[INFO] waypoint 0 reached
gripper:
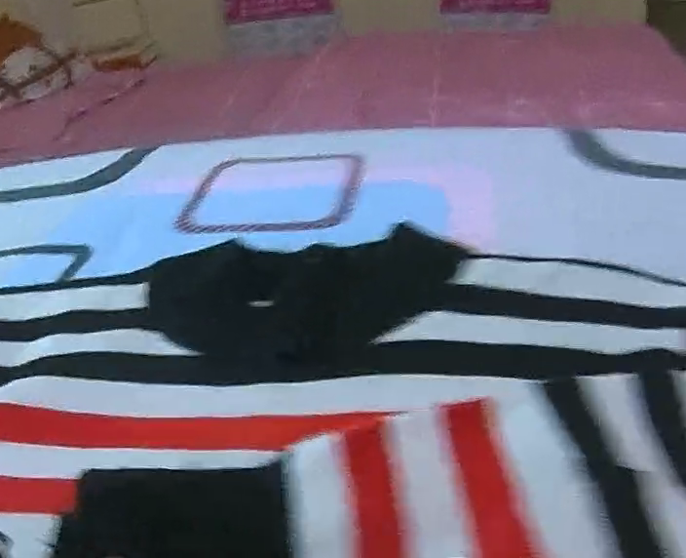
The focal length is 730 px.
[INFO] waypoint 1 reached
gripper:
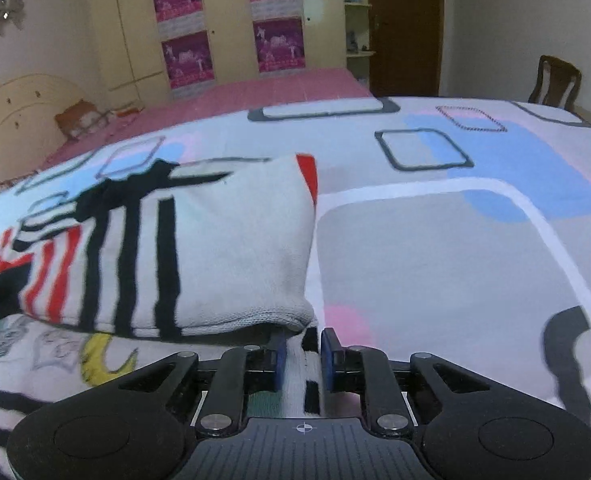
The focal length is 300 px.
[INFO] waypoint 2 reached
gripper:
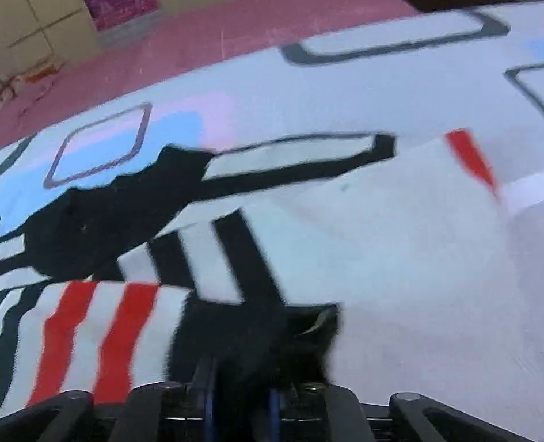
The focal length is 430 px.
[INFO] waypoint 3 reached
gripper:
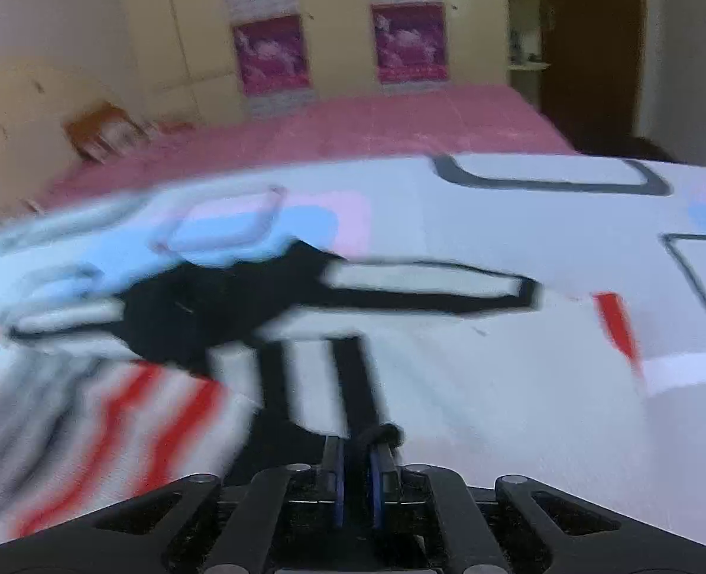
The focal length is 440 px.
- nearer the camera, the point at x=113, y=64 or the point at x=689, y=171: The point at x=689, y=171
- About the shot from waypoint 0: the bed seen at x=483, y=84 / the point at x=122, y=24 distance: 1.55 meters
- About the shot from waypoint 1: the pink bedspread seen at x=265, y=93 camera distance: 1.42 meters
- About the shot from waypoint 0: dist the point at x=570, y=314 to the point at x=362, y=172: 0.20 meters
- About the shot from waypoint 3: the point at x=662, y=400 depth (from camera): 0.17 meters
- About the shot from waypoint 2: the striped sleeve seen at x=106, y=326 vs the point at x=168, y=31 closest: The striped sleeve seen at x=106, y=326
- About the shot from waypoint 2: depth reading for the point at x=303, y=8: 1.33 meters
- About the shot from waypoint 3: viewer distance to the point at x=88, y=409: 0.19 meters
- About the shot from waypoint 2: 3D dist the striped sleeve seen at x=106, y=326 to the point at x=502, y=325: 0.18 meters
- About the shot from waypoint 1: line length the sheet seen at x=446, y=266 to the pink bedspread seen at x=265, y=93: 1.48 meters
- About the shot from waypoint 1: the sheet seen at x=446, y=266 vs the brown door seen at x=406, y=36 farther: The brown door
